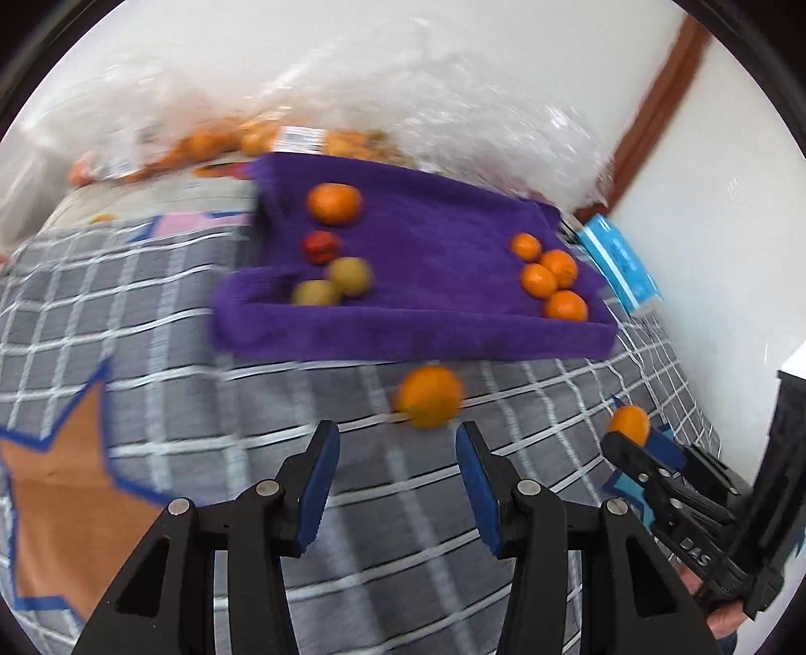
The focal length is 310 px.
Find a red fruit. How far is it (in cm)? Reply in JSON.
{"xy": [320, 246], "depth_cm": 19.9}
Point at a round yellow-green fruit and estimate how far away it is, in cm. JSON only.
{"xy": [351, 273], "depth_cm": 18.8}
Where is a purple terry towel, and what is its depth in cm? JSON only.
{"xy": [434, 237], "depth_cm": 27.9}
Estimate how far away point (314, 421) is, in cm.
15.1
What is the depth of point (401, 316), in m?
0.164
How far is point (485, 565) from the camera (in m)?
0.128
